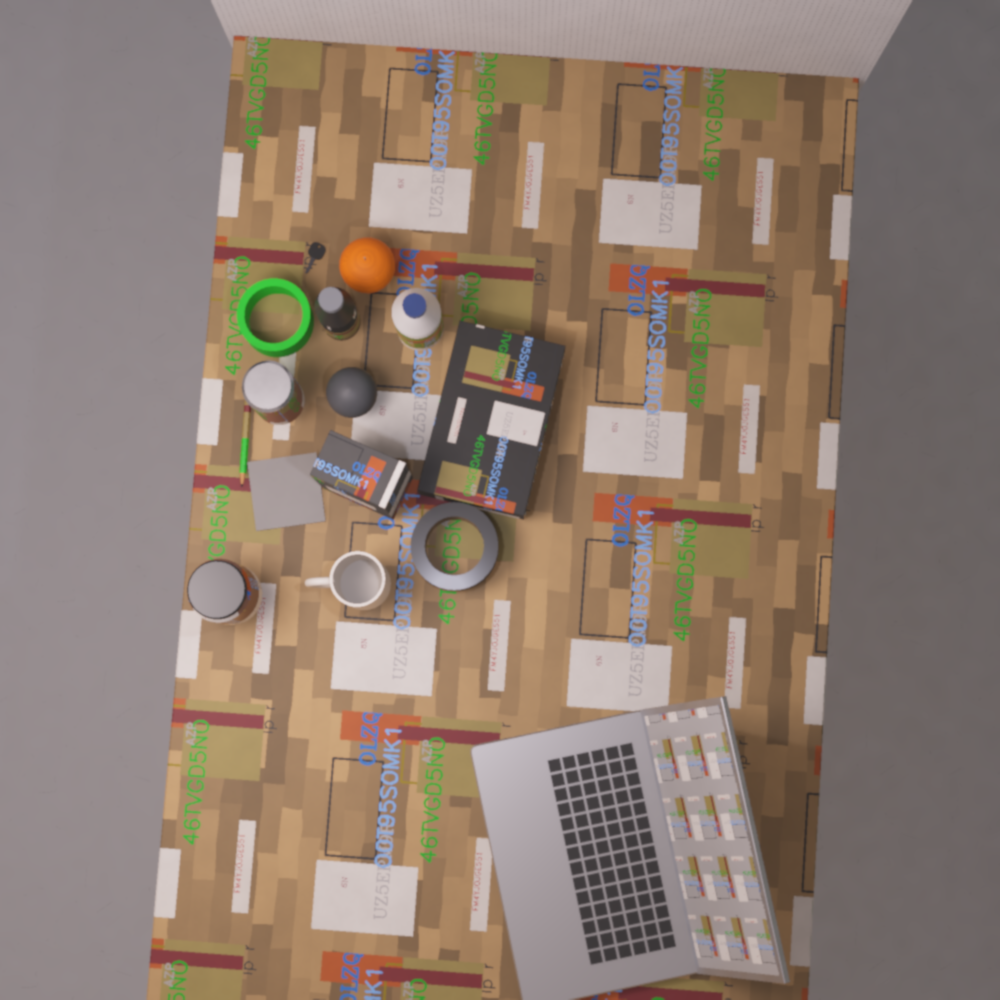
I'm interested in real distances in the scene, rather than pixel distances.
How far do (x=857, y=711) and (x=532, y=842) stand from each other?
3.547 ft

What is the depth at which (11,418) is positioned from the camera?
331.6cm

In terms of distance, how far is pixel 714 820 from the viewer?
87.84 inches

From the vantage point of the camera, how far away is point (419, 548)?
235.0cm

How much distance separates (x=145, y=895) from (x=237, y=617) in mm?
1124

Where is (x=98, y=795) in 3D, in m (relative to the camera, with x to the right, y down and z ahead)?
(-0.711, 0.523, 3.247)

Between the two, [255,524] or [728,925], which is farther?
[255,524]

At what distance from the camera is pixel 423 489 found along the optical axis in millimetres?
2349

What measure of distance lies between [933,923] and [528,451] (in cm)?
138.1

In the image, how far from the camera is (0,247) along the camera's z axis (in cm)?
334.8

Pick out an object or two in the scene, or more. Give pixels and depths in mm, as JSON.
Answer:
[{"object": "mug", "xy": [356, 581], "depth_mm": 2391}, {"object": "box", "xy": [361, 474], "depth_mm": 2245}]

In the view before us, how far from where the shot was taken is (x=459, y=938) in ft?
7.702

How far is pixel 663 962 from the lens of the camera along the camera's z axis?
2331 millimetres

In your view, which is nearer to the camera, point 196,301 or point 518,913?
point 518,913

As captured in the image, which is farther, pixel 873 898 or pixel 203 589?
pixel 873 898

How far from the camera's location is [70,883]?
3.232 meters

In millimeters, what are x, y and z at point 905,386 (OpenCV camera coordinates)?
(731, -205, 3307)

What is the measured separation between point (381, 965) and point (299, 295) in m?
0.869
